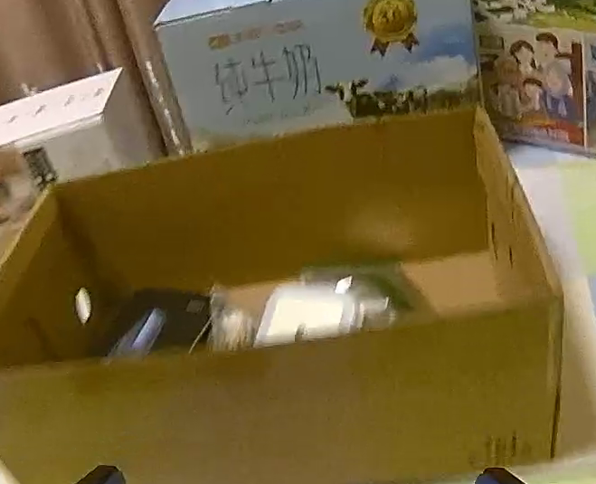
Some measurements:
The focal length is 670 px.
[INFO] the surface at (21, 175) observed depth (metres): 0.621
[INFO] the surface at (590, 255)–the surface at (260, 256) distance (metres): 0.259
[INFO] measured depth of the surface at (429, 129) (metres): 0.463
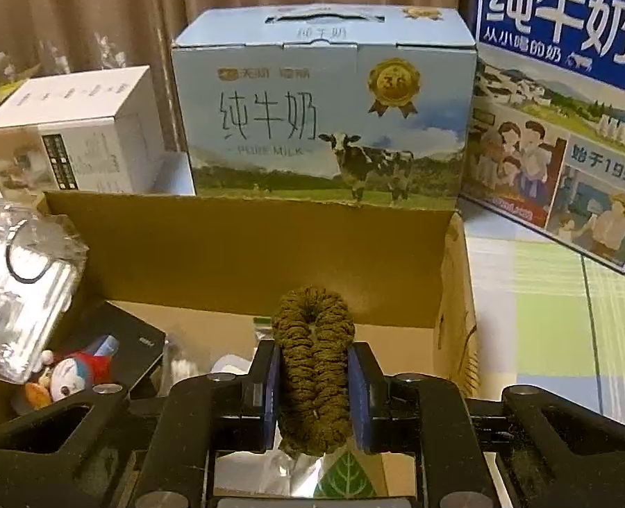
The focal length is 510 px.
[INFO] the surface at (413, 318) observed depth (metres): 0.425
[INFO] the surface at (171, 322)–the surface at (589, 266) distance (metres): 0.409
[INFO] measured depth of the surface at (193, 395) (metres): 0.088
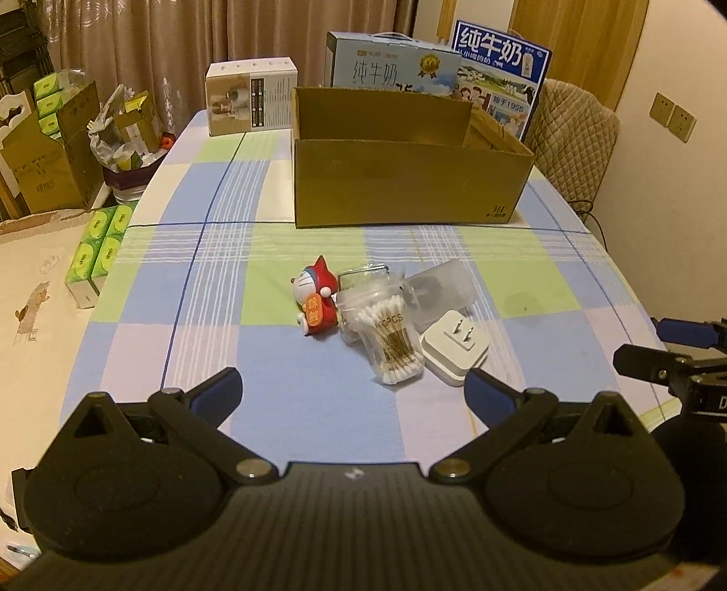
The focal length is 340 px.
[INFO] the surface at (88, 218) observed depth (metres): 0.801
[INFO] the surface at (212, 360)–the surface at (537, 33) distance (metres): 0.990
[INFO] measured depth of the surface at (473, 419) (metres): 0.287
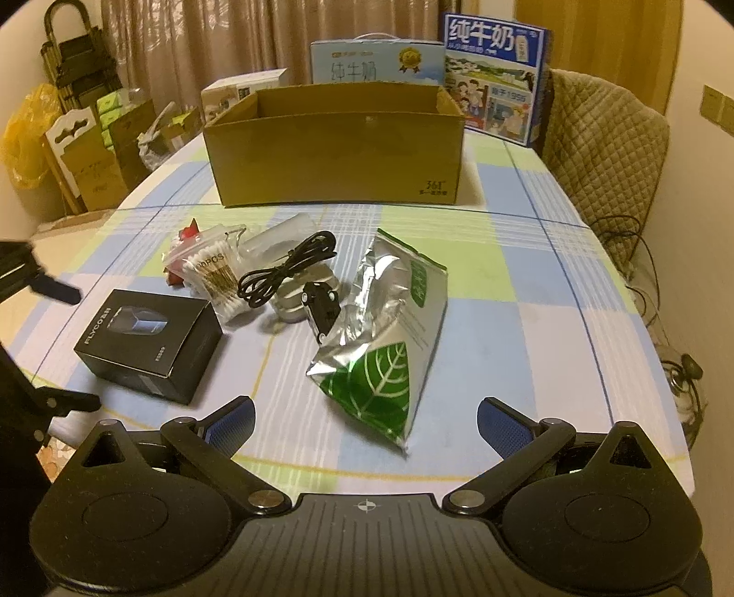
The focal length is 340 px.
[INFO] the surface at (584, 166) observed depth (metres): 0.672
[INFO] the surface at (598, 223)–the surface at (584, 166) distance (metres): 0.183
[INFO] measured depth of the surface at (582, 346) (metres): 0.276
